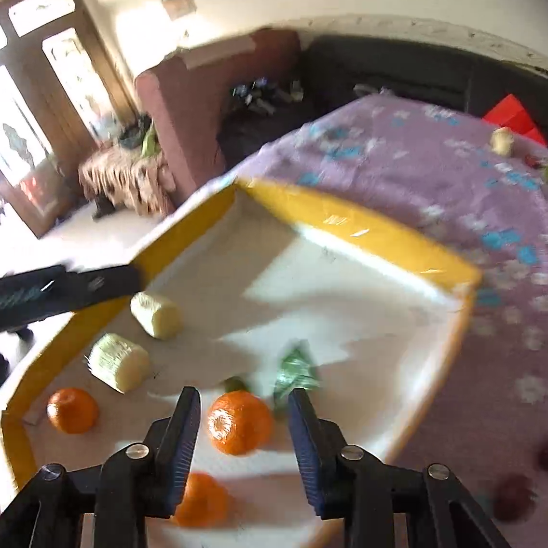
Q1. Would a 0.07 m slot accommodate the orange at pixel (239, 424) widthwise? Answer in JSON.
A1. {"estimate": true}

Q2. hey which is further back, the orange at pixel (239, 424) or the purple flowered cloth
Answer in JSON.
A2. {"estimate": "purple flowered cloth"}

